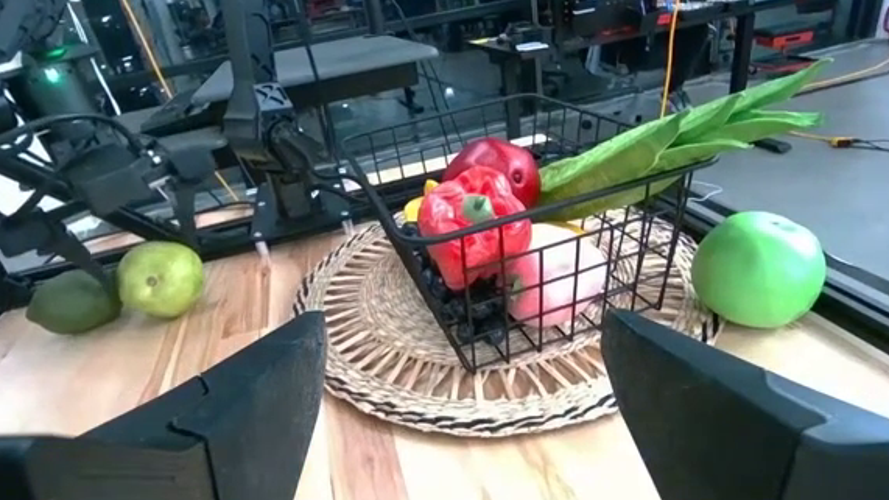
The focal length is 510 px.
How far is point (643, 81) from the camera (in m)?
3.486
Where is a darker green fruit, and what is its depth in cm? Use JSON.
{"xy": [72, 301], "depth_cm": 48.1}
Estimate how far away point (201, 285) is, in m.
0.516
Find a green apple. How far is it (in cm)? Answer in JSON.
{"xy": [758, 267], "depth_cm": 33.6}
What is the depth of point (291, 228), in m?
0.613
